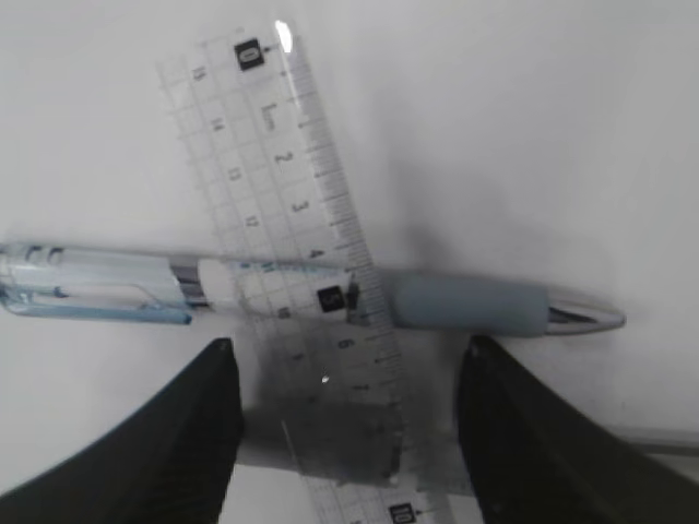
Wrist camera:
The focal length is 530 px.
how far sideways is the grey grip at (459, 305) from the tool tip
right 2.3 centimetres
